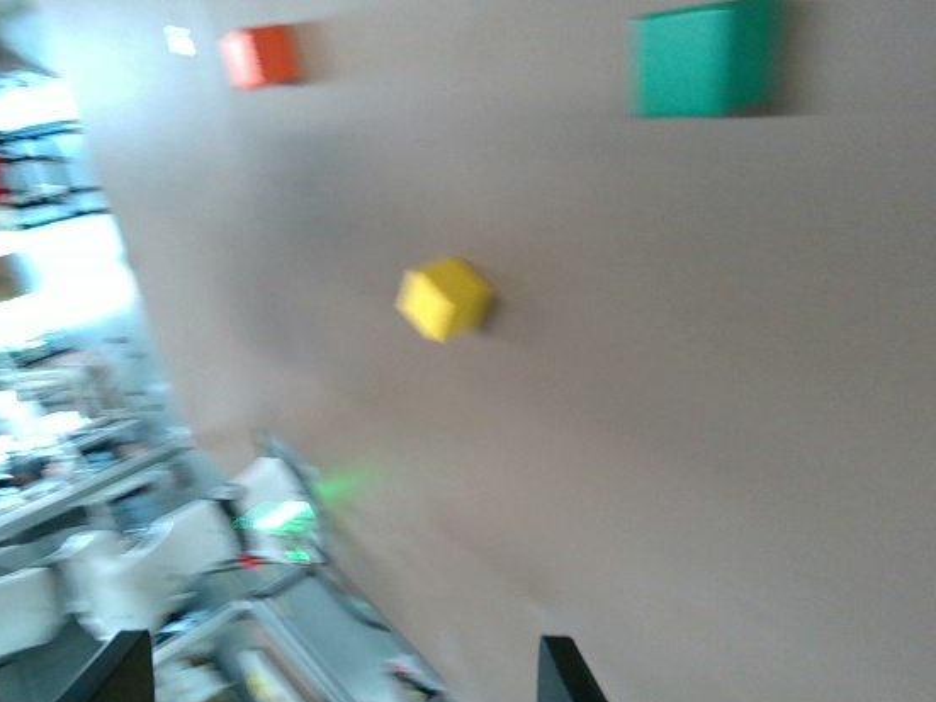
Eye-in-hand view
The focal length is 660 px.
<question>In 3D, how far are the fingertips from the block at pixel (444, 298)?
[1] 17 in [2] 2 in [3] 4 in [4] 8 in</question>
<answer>[1] 17 in</answer>
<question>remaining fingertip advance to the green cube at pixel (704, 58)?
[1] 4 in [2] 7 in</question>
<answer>[2] 7 in</answer>
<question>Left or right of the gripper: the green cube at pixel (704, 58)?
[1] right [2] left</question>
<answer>[1] right</answer>
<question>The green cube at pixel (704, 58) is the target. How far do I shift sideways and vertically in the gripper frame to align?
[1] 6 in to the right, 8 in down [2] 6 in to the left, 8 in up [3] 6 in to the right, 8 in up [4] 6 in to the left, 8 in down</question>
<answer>[3] 6 in to the right, 8 in up</answer>
